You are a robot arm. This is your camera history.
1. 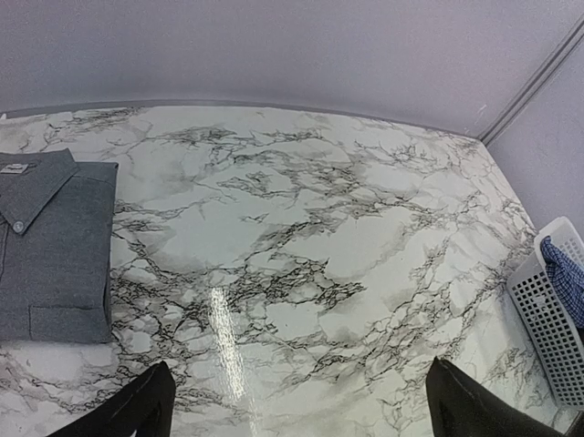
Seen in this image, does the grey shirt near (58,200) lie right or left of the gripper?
left
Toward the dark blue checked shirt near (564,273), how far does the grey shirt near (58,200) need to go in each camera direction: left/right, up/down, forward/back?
right 615 millimeters, down 92 millimeters, forward 45 millimeters
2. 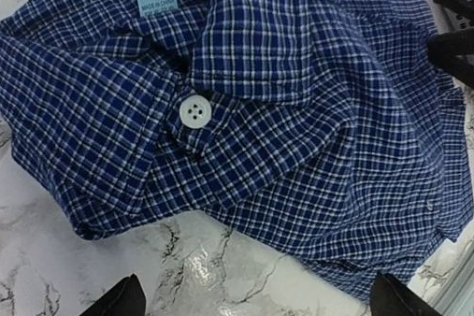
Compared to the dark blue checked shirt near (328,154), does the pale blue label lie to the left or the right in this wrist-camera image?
left
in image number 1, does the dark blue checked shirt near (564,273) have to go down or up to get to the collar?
up
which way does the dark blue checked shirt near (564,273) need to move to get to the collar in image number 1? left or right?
left
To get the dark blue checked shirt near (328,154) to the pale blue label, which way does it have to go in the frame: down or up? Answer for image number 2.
up
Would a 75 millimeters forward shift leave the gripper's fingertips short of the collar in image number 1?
yes
